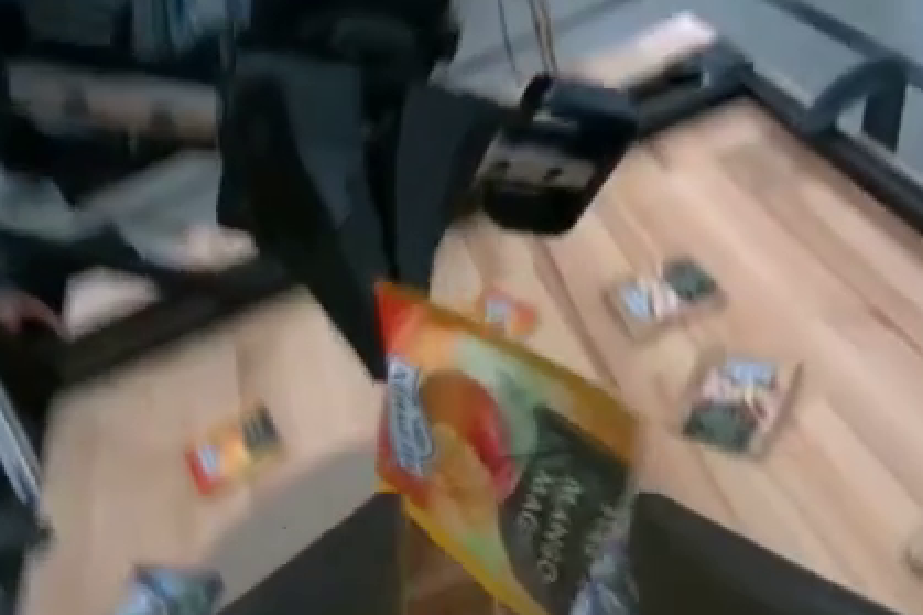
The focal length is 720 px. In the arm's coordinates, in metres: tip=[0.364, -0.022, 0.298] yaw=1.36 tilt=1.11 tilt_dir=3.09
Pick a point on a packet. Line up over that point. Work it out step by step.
Packet: pixel (496, 486)
Where the gripper would land: (558, 592)
Offset right in the picture ≈ -0.008 m
Offset up in the picture ≈ 0.020 m
Picture right, in the arm's axes = (cos(yaw), sin(yaw)) = (cos(1.36), sin(1.36)) = (0.209, 0.978)
Picture up, in the arm's axes = (-sin(yaw), cos(yaw)) = (-0.978, 0.209)
Move = offset right * picture right + offset up * picture up = -0.008 * (0.209, 0.978) + 0.020 * (-0.978, 0.209) = (-0.021, -0.004) m
Goal = tip + move = (0.364, -0.022) + (-0.021, -0.004) = (0.343, -0.026) m
Distance to move = sqrt((-0.021)^2 + (-0.004)^2) = 0.021 m
Lined up already (within 0.02 m)? 0.021 >= 0.02, so no
